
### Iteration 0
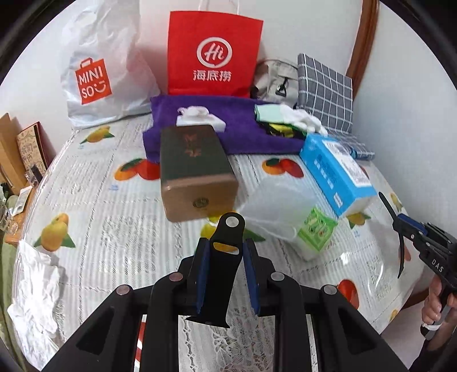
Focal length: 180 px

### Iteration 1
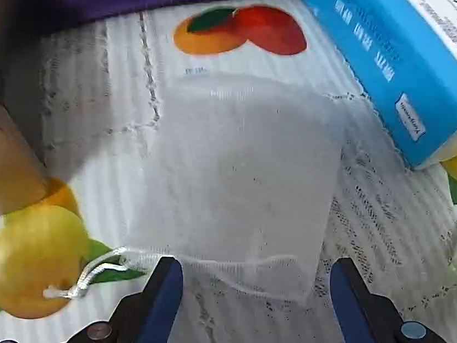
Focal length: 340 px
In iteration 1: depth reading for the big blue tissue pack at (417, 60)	14.0 cm.
